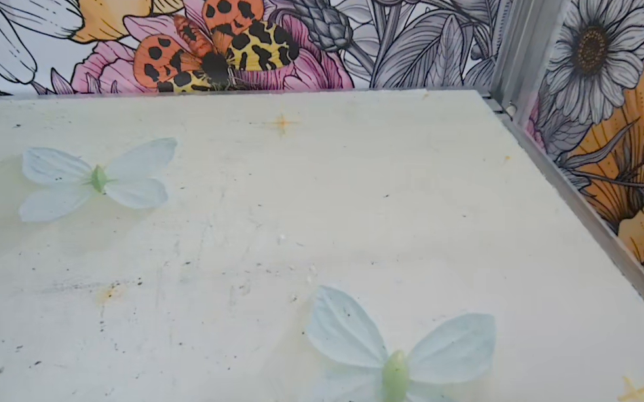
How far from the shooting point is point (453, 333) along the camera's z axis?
0.756ft

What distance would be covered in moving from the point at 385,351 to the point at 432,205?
12.2cm

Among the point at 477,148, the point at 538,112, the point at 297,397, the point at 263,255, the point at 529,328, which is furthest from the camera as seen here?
the point at 538,112

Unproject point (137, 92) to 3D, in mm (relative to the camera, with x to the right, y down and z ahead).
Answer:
(-175, -95, 452)

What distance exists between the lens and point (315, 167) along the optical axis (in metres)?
0.34

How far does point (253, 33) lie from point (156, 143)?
14.8 centimetres

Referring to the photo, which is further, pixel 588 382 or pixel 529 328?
pixel 529 328

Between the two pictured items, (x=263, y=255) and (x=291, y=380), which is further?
(x=263, y=255)

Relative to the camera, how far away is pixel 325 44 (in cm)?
45.2

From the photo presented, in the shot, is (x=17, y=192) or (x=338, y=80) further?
(x=338, y=80)

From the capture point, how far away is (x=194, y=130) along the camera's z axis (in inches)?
14.51

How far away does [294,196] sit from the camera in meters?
0.31

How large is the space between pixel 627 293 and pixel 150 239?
29.5 cm

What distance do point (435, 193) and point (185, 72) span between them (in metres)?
0.27

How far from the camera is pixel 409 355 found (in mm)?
220

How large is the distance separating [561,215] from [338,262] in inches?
6.67

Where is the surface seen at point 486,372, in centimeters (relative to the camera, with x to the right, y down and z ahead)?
(8.5, 8.3, 21.3)

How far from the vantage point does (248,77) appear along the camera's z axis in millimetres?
459

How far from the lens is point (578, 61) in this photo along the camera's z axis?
404mm

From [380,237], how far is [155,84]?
28.7cm

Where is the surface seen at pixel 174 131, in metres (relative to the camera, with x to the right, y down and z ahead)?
(-0.115, -0.050, 0.368)

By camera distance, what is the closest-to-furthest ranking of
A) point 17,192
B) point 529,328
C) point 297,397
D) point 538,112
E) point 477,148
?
point 297,397
point 529,328
point 17,192
point 477,148
point 538,112

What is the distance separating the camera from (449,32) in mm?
461
